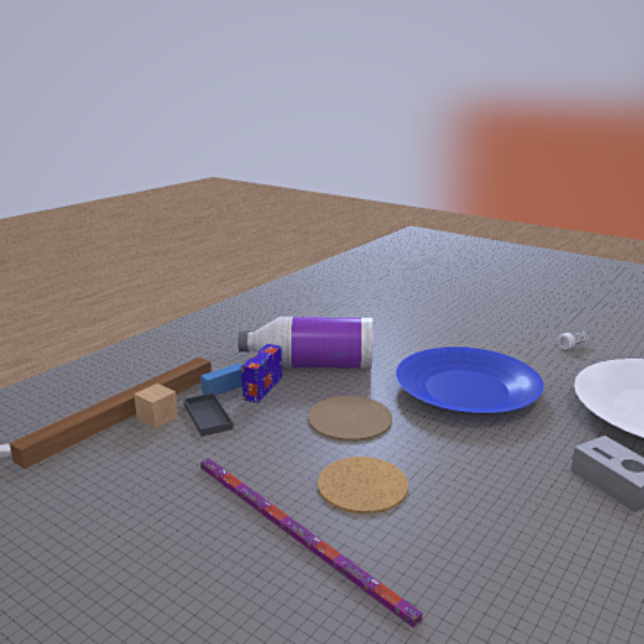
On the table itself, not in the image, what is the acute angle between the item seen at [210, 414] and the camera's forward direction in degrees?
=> about 25°
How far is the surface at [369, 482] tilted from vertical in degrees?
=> about 90°
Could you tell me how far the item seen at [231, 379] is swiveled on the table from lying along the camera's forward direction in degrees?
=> about 49°
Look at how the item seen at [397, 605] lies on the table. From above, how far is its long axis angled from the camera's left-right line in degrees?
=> about 47°
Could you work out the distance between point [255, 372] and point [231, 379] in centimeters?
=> about 5.7cm
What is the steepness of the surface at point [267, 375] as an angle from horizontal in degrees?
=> about 90°
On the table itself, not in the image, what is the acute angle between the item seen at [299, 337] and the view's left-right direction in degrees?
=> about 2°
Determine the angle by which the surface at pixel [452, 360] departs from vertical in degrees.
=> about 65°
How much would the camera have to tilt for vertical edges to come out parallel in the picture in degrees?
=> about 22°
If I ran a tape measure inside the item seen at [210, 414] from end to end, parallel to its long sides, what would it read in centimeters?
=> about 7.7cm
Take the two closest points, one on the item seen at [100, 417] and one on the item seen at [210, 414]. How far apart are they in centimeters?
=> about 3.0cm
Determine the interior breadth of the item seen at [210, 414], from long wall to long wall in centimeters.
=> about 3.5cm
